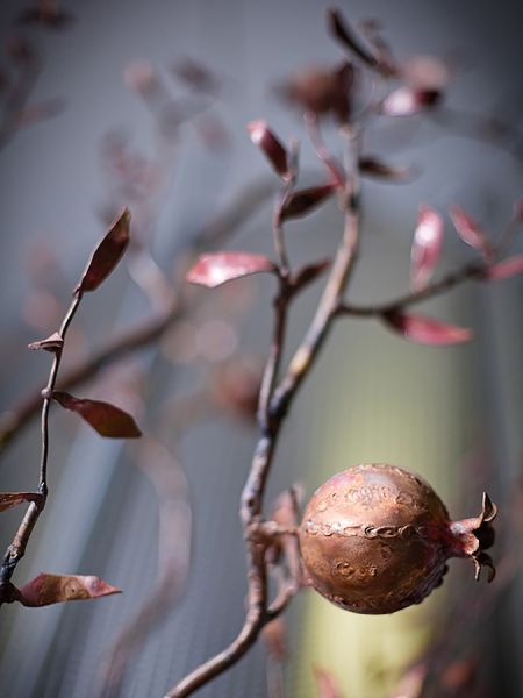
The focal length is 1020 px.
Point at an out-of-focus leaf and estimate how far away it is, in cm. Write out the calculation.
Position in the image: (63, 589)
Opposite edges: (20, 592), (119, 589)
Apparent size = √((119 − 20)² + (592 − 589)²) = 99 px
Real size ≈ 4.3 cm
Distance from the camera = focal length × real size ÷ apparent size = 1020 × 4.3 ÷ 99 = 44.3 cm
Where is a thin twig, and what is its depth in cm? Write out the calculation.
Position in the image: (273, 428)
Opposite edges: (190, 693), (357, 135)
Apparent size = √((357 − 190)² + (693 − 135)²) = 582 px
Real size ≈ 30.4 cm
Distance from the camera = focal length × real size ÷ apparent size = 1020 × 30.4 ÷ 582 = 53.3 cm
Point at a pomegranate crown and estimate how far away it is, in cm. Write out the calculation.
Position in the image: (477, 538)
Opposite edges: (475, 578), (484, 492)
Apparent size = √((484 − 475)² + (578 − 492)²) = 86 px
Real size ≈ 3.9 cm
Distance from the camera = focal length × real size ÷ apparent size = 1020 × 3.9 ÷ 86 = 46.3 cm
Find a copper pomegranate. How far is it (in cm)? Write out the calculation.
Position in the image: (386, 539)
Opposite edges: (300, 541), (493, 536)
Apparent size = √((493 − 300)² + (541 − 536)²) = 193 px
Real size ≈ 8.8 cm
Distance from the camera = focal length × real size ÷ apparent size = 1020 × 8.8 ÷ 193 = 46.5 cm
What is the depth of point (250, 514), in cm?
51.1
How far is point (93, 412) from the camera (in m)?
0.475
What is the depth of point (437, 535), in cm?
46.4
